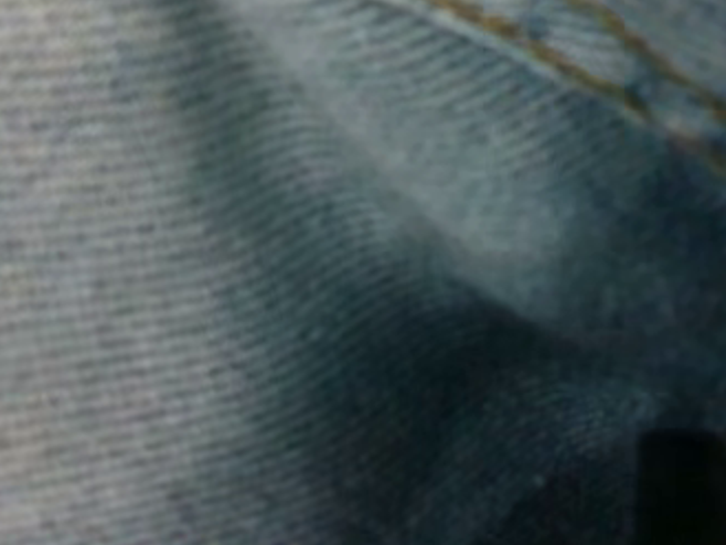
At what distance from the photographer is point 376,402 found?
11.5 cm

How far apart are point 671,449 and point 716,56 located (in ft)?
0.117

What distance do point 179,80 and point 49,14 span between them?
0.010 m

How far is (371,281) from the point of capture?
0.113 metres

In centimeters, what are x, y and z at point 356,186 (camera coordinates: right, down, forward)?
(-0.1, -0.7, 11.1)

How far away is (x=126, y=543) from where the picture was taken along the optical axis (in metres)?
0.113

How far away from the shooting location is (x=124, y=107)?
10.2 cm

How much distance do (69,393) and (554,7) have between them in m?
0.048

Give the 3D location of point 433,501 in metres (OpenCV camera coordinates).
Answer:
(0.006, 0.020, 0.117)

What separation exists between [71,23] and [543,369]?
0.159ft

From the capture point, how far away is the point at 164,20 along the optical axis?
10.1 centimetres

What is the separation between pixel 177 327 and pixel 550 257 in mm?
31

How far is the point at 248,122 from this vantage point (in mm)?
105

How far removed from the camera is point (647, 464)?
116 millimetres

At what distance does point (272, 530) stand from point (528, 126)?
1.57 inches

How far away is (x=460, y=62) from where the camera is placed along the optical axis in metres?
0.101

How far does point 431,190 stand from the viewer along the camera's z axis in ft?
0.358

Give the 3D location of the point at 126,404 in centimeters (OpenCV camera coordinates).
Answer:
(-1.9, 1.0, 11.0)
